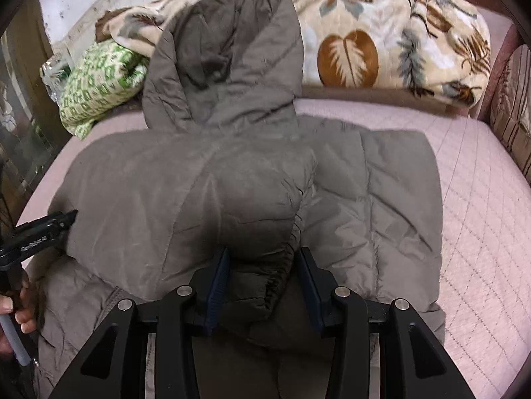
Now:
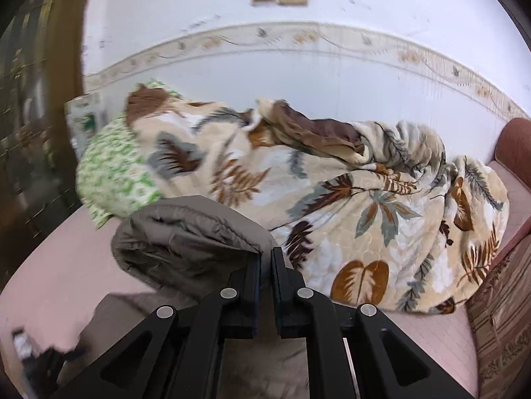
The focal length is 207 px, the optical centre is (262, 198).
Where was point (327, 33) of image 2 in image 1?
out of view
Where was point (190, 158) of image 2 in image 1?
[155, 20]
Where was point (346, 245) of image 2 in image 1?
[315, 23]
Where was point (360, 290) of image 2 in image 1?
[350, 63]
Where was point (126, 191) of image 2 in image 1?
[100, 67]
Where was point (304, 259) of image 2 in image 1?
hidden
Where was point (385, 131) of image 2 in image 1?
out of view
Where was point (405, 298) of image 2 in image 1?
[406, 64]
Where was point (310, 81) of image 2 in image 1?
out of view
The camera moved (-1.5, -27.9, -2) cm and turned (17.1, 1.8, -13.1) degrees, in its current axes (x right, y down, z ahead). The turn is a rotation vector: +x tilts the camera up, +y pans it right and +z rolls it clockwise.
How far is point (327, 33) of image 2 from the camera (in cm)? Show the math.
Match in image 1: out of view, so can't triangulate
Estimated depth ≈ 40.7 cm
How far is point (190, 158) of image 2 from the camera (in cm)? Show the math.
Match in image 1: (155, 20)
Lens distortion: too large to triangulate
Estimated depth ≈ 42.9 cm
